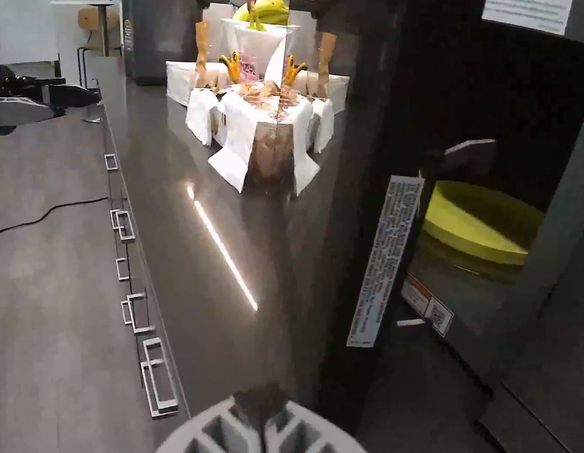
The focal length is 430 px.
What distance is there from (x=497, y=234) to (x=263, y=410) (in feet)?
1.389

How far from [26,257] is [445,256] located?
2030mm

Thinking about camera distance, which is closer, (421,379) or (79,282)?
(421,379)

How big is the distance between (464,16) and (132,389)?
1.398 metres

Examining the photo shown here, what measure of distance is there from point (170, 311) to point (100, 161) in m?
2.990

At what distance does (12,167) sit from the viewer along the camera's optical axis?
2787 mm

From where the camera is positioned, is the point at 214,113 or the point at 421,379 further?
the point at 214,113

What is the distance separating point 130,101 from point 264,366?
3.218 feet

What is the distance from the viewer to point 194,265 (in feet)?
1.545

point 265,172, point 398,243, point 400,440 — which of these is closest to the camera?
point 398,243

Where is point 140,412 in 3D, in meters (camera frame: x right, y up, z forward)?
(-0.467, -0.566, 1.208)

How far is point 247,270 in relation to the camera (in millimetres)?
473

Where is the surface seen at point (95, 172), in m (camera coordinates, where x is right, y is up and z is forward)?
(-1.336, 0.392, 2.826)

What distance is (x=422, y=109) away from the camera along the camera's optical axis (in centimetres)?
17.6

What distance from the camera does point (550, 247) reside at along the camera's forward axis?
0.286 meters

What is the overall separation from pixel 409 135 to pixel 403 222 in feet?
0.133

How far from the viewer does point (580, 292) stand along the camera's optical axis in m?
0.232

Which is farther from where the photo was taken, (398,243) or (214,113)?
(214,113)

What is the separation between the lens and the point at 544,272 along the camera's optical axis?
29.0 centimetres

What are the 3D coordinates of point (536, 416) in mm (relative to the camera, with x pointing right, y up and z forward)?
(162, -121, 257)

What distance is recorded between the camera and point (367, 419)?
0.311m

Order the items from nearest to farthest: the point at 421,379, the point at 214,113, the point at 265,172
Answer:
the point at 421,379 → the point at 265,172 → the point at 214,113

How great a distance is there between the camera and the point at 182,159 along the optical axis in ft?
2.515
